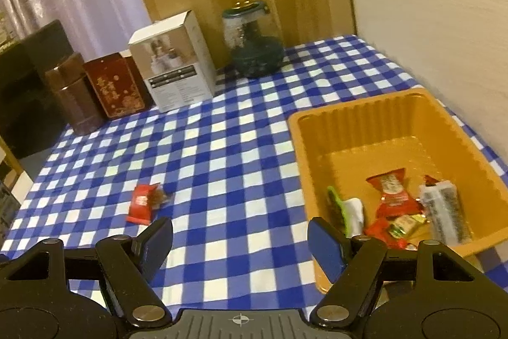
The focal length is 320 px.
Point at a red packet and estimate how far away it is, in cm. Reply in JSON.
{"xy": [141, 203], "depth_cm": 45.6}
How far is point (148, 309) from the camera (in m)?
0.058
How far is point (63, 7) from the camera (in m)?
1.419
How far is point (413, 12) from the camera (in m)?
0.475
